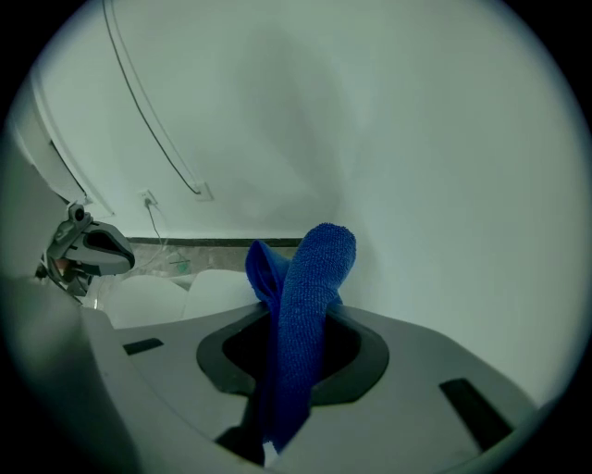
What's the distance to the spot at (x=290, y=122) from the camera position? Looks like 34.0 centimeters.
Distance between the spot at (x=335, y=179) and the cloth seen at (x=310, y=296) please Roughly 51.0 centimeters in a straight line.
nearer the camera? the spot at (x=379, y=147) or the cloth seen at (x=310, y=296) It looks like the cloth seen at (x=310, y=296) is nearer.
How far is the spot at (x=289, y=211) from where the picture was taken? Roughly 62.0 centimeters from the viewpoint.
